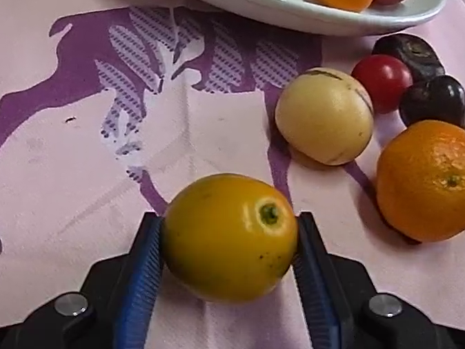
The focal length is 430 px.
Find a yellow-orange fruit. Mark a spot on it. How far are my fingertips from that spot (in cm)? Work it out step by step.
Where the fingertips would meet: pixel (225, 232), depth ≈ 13.1 cm
Yellow-orange fruit: pixel (230, 236), depth ≈ 10.2 cm
Forward = object depth - fingertip depth = 10.2 - 13.1 = -2.9 cm
Right of the fingertips ≈ 0.1 cm
Down from the fingertips ≈ -0.7 cm
Distance = √(forward² + right² + down²) = √((-2.9)² + 0.1² + (-0.7)²) = 3.0 cm
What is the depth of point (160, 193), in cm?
14.9
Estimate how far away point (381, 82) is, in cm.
18.8
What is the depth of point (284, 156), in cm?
17.4
